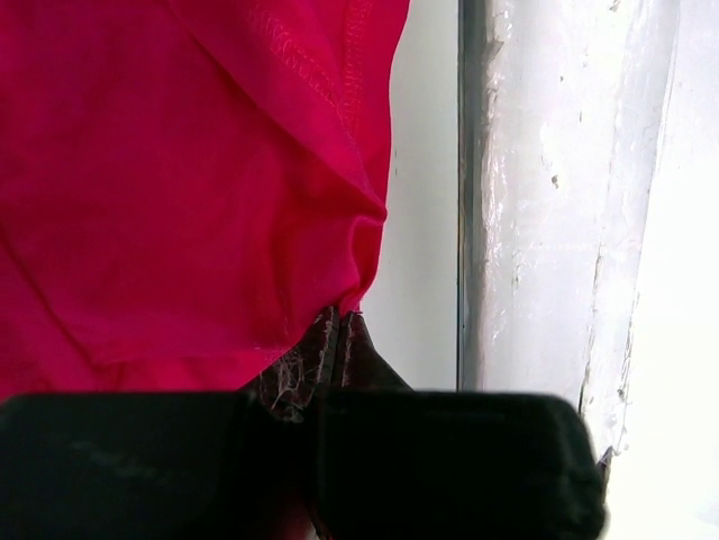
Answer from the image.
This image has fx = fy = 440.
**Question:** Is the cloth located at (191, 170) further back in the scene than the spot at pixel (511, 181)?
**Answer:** no

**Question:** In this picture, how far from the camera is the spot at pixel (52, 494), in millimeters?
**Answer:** 30 mm

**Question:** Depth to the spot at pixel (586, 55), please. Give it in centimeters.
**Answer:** 21.7 cm

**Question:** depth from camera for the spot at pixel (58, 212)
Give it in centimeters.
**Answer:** 12.7 cm

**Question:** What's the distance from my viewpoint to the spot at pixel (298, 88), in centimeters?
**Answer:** 13.6 cm

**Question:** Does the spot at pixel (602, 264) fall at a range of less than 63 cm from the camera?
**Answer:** yes

